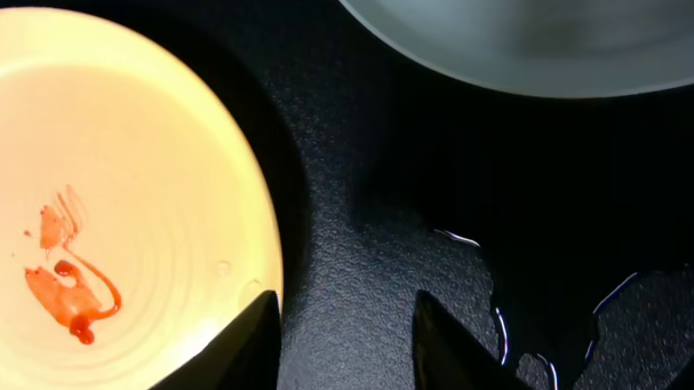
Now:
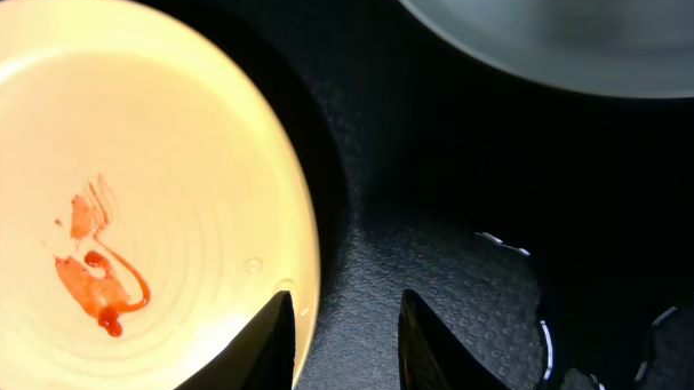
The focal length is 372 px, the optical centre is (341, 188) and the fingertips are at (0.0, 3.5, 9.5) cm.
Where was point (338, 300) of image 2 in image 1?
[305, 299]
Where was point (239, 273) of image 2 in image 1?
[209, 277]
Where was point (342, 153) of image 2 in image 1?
[303, 155]
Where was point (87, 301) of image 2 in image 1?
[58, 310]
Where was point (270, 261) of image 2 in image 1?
[238, 263]
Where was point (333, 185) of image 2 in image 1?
[297, 188]
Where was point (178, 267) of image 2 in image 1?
[150, 273]
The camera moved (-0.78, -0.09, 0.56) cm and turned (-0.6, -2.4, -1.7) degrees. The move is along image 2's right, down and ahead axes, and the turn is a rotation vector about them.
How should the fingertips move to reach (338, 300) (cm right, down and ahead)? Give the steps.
Same point in image 1: (305, 299)
Lens distortion: small
Without the rotation = (305, 299) rotated by (0.6, 2.4, 1.7) degrees = (318, 294)
Disparity in x = 318 - 338 = -20 px
Pixels from centre = 318 - 341 = -23 px
Depth = (focal length * move right - pixels from centre * move ahead) / disparity = (372 * (-0.78) - (-23) * 0.56) / (-20) = (-290.16 - (-12.88)) / (-20) = -277.28 / (-20) = 13.9 cm
Right of the camera = (x - centre x) * depth / focal length = (338 - 341) * 13.9 / 372 = -0.1 cm
Down from the camera = (y - centre y) * depth / focal length = (300 - 188) * 13.9 / 372 = 4.2 cm
Offset = (right, down, depth) - fingertips = (-0.1, 4.2, 13.9) - (0.0, 3.5, 9.5) = (-0.1, 0.7, 4.4) cm
Between the fingers? no
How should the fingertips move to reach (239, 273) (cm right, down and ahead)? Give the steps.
Same point in image 1: (209, 277)
Lens distortion: small
Without the rotation = (209, 277) rotated by (0.6, 2.4, 1.7) degrees = (224, 268)
Disparity in x = 224 - 239 = -15 px
Pixels from centre = 224 - 341 = -117 px
Depth = (focal length * move right - pixels from centre * move ahead) / disparity = (372 * (-0.78) - (-117) * 0.56) / (-15) = (-290.16 - (-65.52)) / (-15) = -224.64 / (-15) = 15.0 cm
Right of the camera = (x - centre x) * depth / focal length = (239 - 341) * 15.0 / 372 = -4.1 cm
Down from the camera = (y - centre y) * depth / focal length = (273 - 188) * 15.0 / 372 = 3.4 cm
Offset = (right, down, depth) - fingertips = (-4.1, 3.4, 15.0) - (0.0, 3.5, 9.5) = (-4.1, -0.1, 5.5) cm
Between the fingers? no
